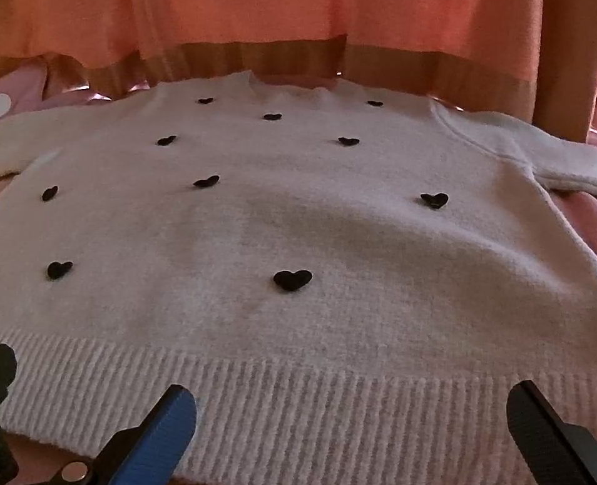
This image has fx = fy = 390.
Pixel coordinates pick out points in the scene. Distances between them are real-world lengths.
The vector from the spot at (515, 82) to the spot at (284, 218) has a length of 13.8 inches.
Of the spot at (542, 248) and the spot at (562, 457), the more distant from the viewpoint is the spot at (542, 248).
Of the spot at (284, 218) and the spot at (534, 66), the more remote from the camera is the spot at (534, 66).
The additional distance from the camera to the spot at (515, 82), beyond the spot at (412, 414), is 10.0 inches.
